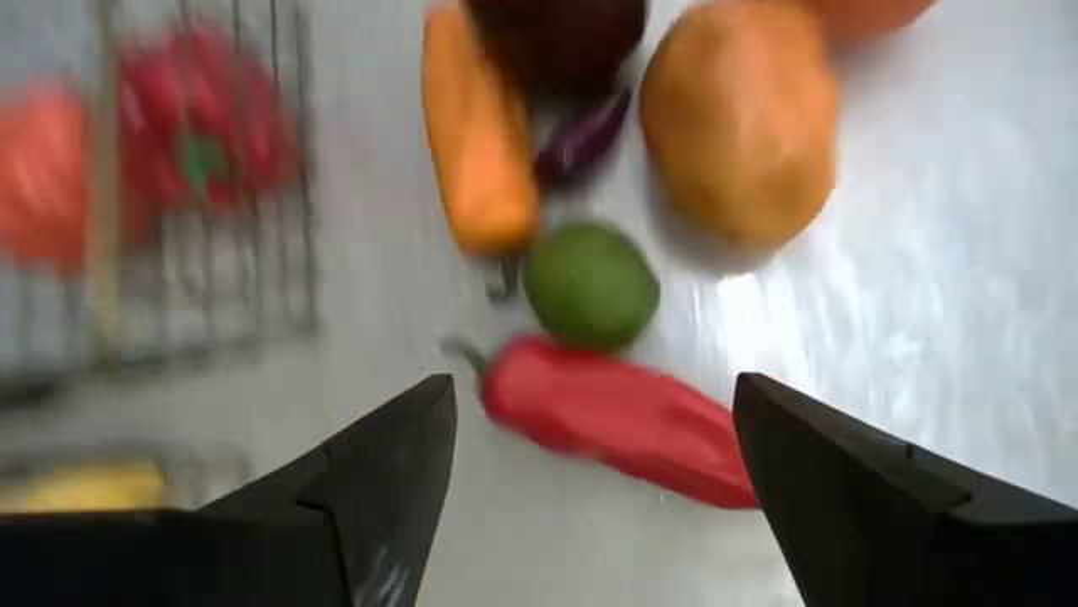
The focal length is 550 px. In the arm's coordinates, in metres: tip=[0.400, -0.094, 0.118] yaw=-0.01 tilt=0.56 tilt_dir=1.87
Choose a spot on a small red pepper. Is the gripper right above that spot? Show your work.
Small red pepper: at (608, 412)
Going straight down, the gripper lands at: (625, 403)
Offset right in the picture: about -0.006 m
Offset up in the picture: about -0.004 m
Picture right, in the arm's axes = (cos(yaw), sin(yaw)) = (cos(-0.01), sin(-0.01)) = (1.000, -0.010)
Picture up, in the arm's axes = (-sin(yaw), cos(yaw)) = (0.010, 1.000)
Move = offset right * picture right + offset up * picture up = -0.006 * (1.000, -0.010) + (-0.004) * (0.010, 1.000) = (-0.006, -0.004) m
New position = tip + move = (0.400, -0.094) + (-0.006, -0.004) = (0.394, -0.098) m
Distance to move = sqrt((-0.006)^2 + (-0.004)^2) = 0.007 m
Lined up (within 0.02 m)? 0.007 < 0.02, so yes
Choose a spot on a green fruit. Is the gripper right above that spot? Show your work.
Green fruit: at (590, 277)
Going straight down, the gripper lands at: (625, 403)
Offset right in the picture: about -0.010 m
Offset up in the picture: about 0.045 m
Picture right, in the arm's axes = (cos(yaw), sin(yaw)) = (cos(-0.01), sin(-0.01)) = (1.000, -0.010)
Picture up, in the arm's axes = (-sin(yaw), cos(yaw)) = (0.010, 1.000)
Move = offset right * picture right + offset up * picture up = -0.010 * (1.000, -0.010) + 0.045 * (0.010, 1.000) = (-0.010, 0.045) m
New position = tip + move = (0.400, -0.094) + (-0.010, 0.045) = (0.390, -0.049) m
Distance to move = sqrt((-0.010)^2 + 0.045^2) = 0.046 m
Lined up (within 0.02 m)? 0.046 >= 0.02, so no
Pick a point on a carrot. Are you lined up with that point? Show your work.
Carrot: at (474, 103)
Going straight down, the gripper lands at: (625, 403)
Offset right in the picture: about -0.058 m
Offset up in the picture: about 0.120 m
Picture right, in the arm's axes = (cos(yaw), sin(yaw)) = (cos(-0.01), sin(-0.01)) = (1.000, -0.010)
Picture up, in the arm's axes = (-sin(yaw), cos(yaw)) = (0.010, 1.000)
Move = offset right * picture right + offset up * picture up = -0.058 * (1.000, -0.010) + 0.120 * (0.010, 1.000) = (-0.057, 0.121) m
New position = tip + move = (0.400, -0.094) + (-0.057, 0.121) = (0.343, 0.027) m
Distance to move = sqrt((-0.057)^2 + 0.121^2) = 0.134 m
Lined up (within 0.02 m)? 0.134 >= 0.02, so no
